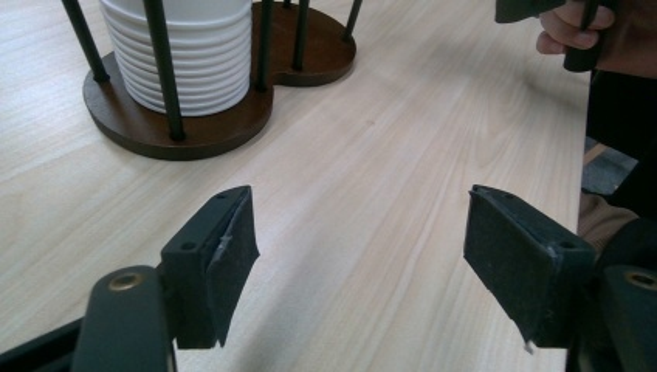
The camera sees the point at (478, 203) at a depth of 0.097 m.
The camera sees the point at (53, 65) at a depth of 0.208 m.
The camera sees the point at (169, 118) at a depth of 0.165 m.
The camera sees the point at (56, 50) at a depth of 0.217 m.
